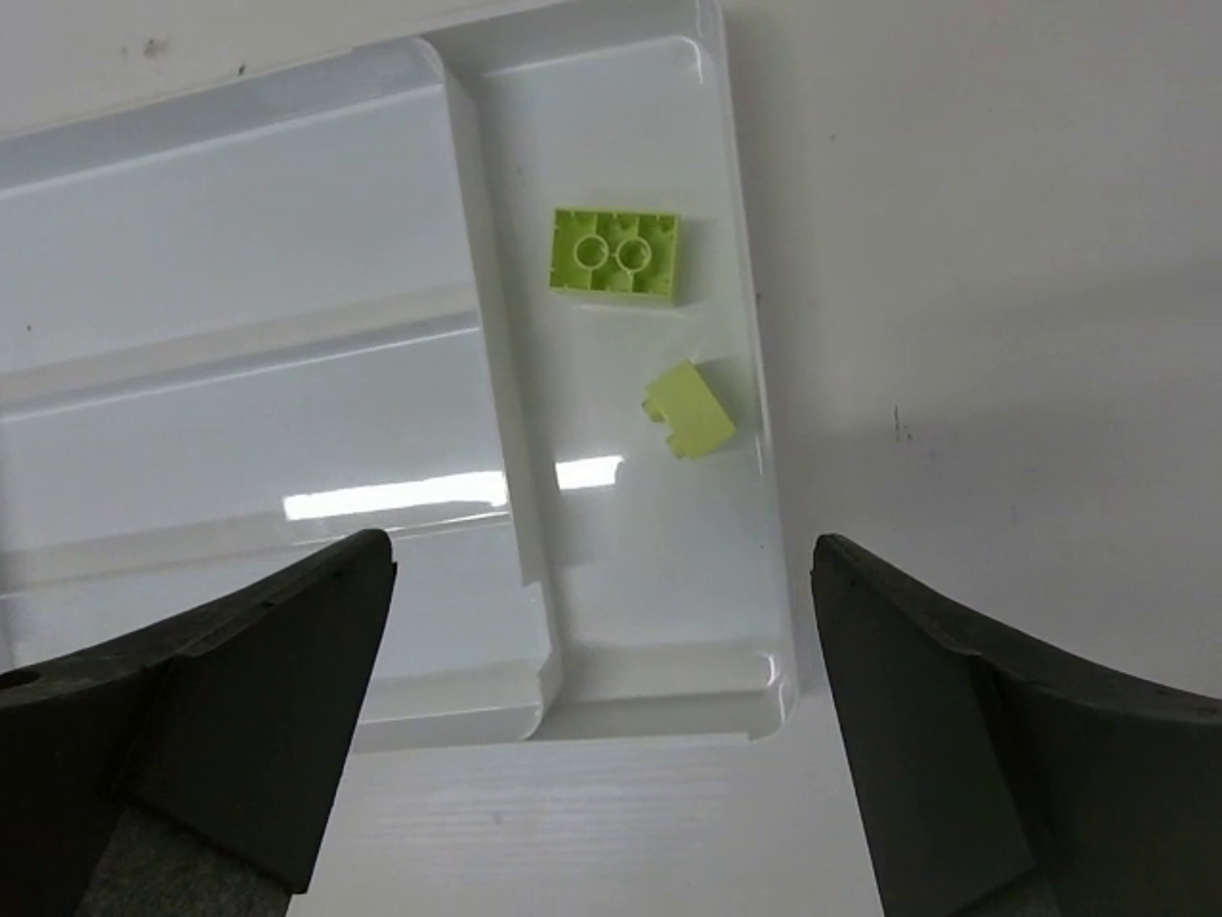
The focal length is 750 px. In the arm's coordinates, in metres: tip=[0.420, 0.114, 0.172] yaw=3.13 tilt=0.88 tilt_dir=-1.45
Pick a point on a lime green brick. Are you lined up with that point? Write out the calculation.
Lime green brick: at (617, 253)
Where the gripper would land if lowered straight down: (679, 501)
Offset right in the image: about -0.020 m
Offset up in the image: about 0.094 m
Image right, in the arm's axes = (cos(yaw), sin(yaw)) = (cos(3.13), sin(3.13)) = (-1.000, 0.012)
Image up, in the arm's axes = (-sin(yaw), cos(yaw)) = (-0.012, -1.000)
Move = offset right * image right + offset up * image up = -0.020 * (-1.000, 0.012) + 0.094 * (-0.012, -1.000) = (0.019, -0.094) m
Target = tip + move = (0.420, 0.114) + (0.019, -0.094) = (0.439, 0.020) m
Length of the move = sqrt(0.019^2 + (-0.094)^2) = 0.096 m
Lined up (within 0.02 m)? 0.096 >= 0.02, so no
